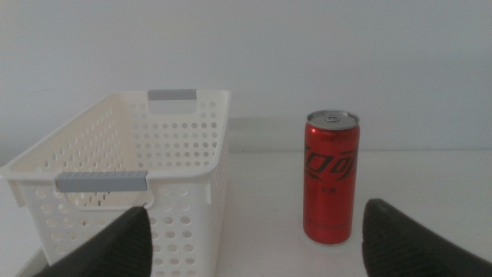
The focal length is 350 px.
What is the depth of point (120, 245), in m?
0.093
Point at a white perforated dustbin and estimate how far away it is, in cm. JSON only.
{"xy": [181, 146], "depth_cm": 54.8}
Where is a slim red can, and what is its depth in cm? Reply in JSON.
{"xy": [330, 177], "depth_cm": 35.3}
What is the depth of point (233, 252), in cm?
40.9
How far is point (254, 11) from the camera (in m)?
0.554
